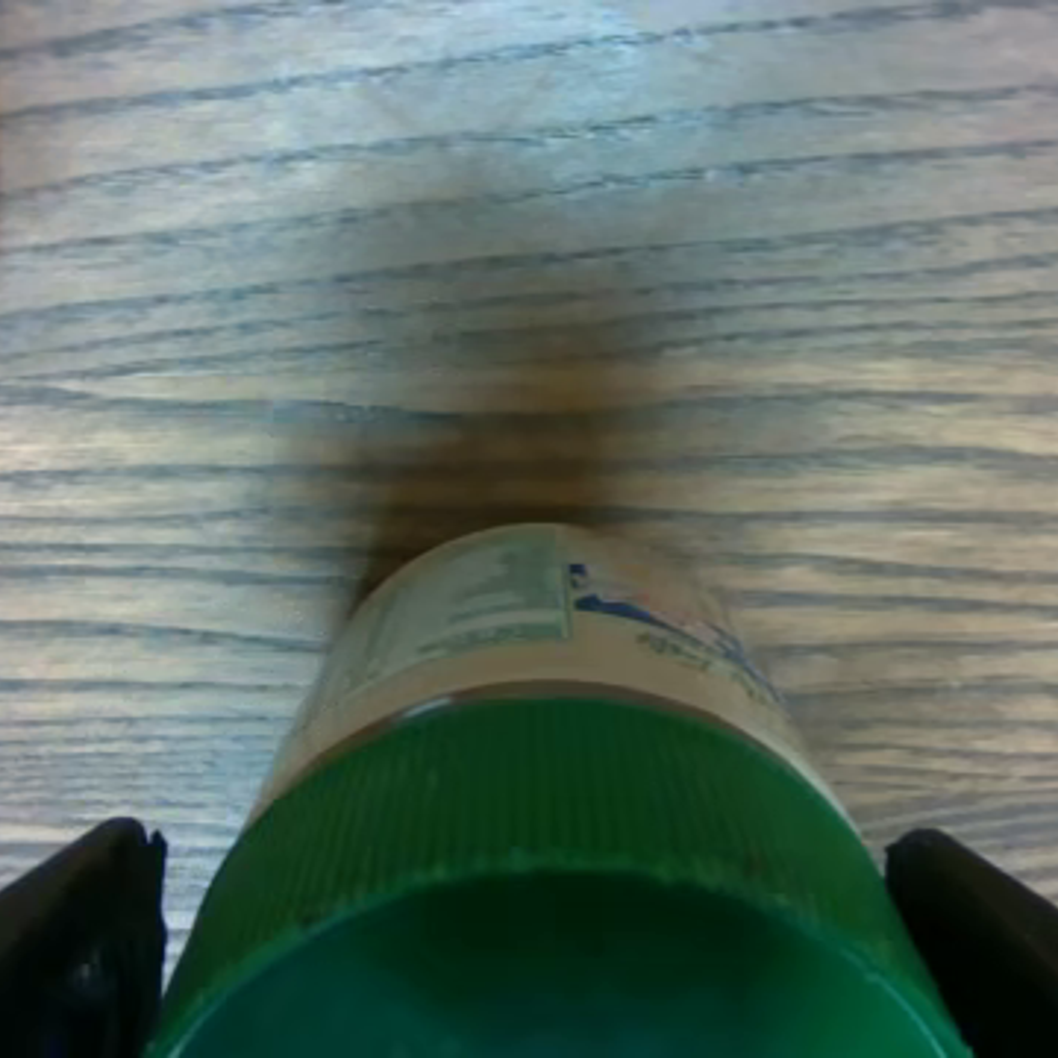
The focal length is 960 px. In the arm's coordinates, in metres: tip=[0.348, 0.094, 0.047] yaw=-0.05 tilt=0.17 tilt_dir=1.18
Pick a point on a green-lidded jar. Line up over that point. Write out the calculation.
Green-lidded jar: pixel (551, 868)
Going straight down, the gripper lands at: (528, 662)
Gap right in the picture: about 0.000 m
Gap up in the picture: about 0.019 m (as if seen from straight overhead; perspective puts the point's pixel below the landing spot)
Picture right, in the arm's axes = (cos(yaw), sin(yaw)) = (cos(-0.05), sin(-0.05)) = (0.999, -0.050)
Picture up, in the arm's axes = (-sin(yaw), cos(yaw)) = (0.050, 0.999)
Move = gap right * picture right + gap up * picture up = 0.000 * (0.999, -0.050) + 0.019 * (0.050, 0.999) = (0.001, 0.019) m
Goal = tip + move = (0.348, 0.094) + (0.001, 0.019) = (0.349, 0.113) m
Distance to move = sqrt(0.001^2 + 0.019^2) = 0.019 m
Lined up to begin with (within 0.02 m)? 0.019 < 0.02, so yes
